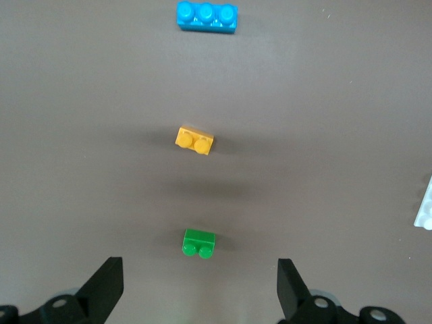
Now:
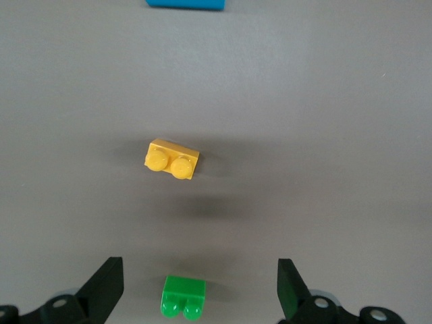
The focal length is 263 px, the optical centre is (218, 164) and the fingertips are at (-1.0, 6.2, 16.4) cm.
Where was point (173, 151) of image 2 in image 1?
[196, 134]
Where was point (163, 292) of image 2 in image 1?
[184, 238]
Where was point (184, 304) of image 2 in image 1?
[199, 248]
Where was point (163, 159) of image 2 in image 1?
[189, 139]
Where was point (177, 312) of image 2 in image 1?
[194, 252]
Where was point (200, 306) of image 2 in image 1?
[211, 249]
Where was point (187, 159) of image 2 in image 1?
[206, 140]
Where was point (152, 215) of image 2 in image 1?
[177, 182]
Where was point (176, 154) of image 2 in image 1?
[197, 136]
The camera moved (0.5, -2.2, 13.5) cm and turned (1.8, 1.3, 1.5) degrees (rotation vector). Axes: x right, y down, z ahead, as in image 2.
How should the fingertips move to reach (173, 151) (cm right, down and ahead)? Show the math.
Same point in image 1: (196, 134)
Lens distortion: small
Corrected for the turn = (196, 134) rotated by (-1.8, -1.3, -1.5) degrees = (189, 143)
Parallax in x = 189 − 173 = 16 px
Pixels from centre = 189 − 218 = -29 px
Depth = (focal length × move right − pixels from centre × move ahead) ÷ parallax = (263 × 0.5 − (-29) × 13.5) ÷ 16 = (131.5 − (-391.5)) ÷ 16 = 523 ÷ 16 = 32.7 cm
Right of the camera = (x − centre x) × depth ÷ focal length = (173 − 218) × 32.7 ÷ 263 = -5.6 cm
Down from the camera = (y − centre y) × depth ÷ focal length = (151 − 164) × 32.7 ÷ 263 = -1.6 cm
Offset = (right, down, depth) − fingertips = (-5.6, -1.6, 32.7) − (-1.0, 6.2, 16.4) = (-4.6, -7.8, 16.3) cm
Between the fingers? no
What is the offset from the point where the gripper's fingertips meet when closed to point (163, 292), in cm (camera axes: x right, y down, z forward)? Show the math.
Same point in image 1: (184, 238)
Lens distortion: small
Corrected for the turn = (184, 238) rotated by (-1.8, -1.3, -1.5) degrees = (180, 248)
Parallax in y = 248 − 292 = -44 px
Pixels from centre = 248 − 164 = 84 px
Depth = (focal length × move down − pixels from centre × move ahead) ÷ parallax = (263 × (-2.2) − 84 × 13.5) ÷ (-44) = (-578.6 − 1134) ÷ (-44) = -1712.6 ÷ (-44) = 38.9 cm
Right of the camera ≈ -8.1 cm
Down from the camera ≈ 19.1 cm
Offset = (right, down, depth) − fingertips = (-8.1, 19.1, 38.9) − (-1.0, 6.2, 16.4) = (-7.1, 12.9, 22.5) cm
Between the fingers? no
